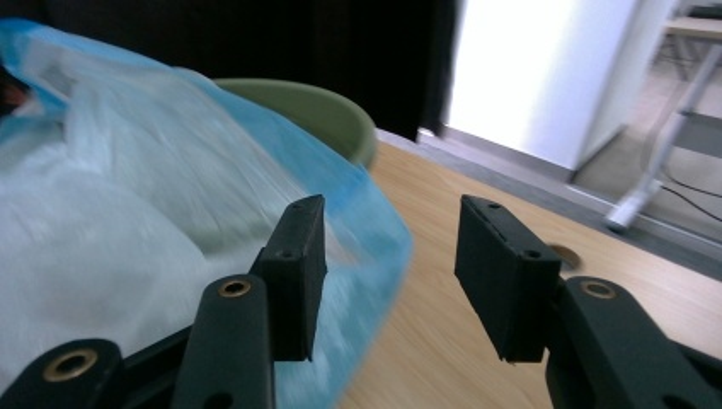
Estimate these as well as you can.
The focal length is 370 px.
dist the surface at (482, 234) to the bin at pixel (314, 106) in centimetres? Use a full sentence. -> In the real scene, the surface at (482, 234) and the bin at pixel (314, 106) are separated by 22.8 centimeters, point to point.
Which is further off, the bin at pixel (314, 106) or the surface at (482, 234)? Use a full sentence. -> Depth comparison of the bin at pixel (314, 106) and the surface at (482, 234): the farther is the bin at pixel (314, 106).
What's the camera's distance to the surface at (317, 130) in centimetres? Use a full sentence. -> The surface at (317, 130) appears at a camera distance of 29.4 centimeters.
